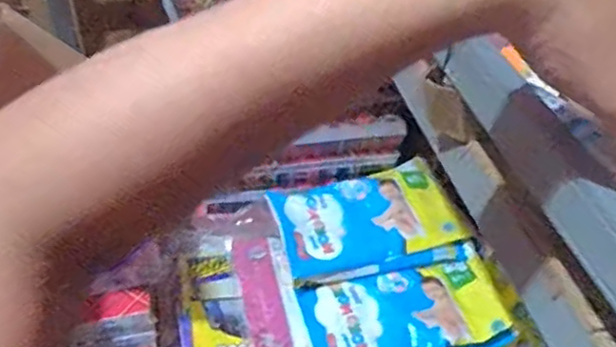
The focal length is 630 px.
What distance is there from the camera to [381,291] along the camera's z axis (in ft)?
2.337

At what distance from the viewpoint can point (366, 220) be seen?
74.5 cm

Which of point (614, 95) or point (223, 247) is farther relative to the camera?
point (223, 247)

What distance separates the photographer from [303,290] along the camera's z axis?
0.730 m

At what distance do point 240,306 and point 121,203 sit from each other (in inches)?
20.80

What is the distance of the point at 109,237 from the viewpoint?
242 mm

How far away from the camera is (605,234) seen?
27.9 cm

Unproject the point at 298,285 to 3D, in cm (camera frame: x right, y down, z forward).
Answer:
(-1.1, 12.8, 71.3)

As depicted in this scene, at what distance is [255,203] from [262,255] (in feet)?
0.217

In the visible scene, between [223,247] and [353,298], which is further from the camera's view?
[223,247]

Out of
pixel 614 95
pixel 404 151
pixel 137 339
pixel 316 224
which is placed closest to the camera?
pixel 614 95

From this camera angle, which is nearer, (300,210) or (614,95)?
(614,95)

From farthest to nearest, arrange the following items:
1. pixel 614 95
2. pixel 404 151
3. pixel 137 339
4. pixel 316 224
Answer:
pixel 404 151 > pixel 316 224 > pixel 137 339 > pixel 614 95

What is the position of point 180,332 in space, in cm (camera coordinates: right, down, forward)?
(-14.5, 18.0, 70.3)

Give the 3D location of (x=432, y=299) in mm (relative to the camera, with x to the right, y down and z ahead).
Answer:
(136, 138, 694)

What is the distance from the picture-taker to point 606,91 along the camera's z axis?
0.243m

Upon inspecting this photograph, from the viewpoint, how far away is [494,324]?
0.660 m

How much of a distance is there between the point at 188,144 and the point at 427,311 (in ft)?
1.654

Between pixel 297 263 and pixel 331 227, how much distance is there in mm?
64

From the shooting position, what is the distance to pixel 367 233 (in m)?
0.736

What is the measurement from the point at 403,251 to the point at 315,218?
10.7 centimetres

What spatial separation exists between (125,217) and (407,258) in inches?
20.73

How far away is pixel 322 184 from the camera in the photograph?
0.807 meters
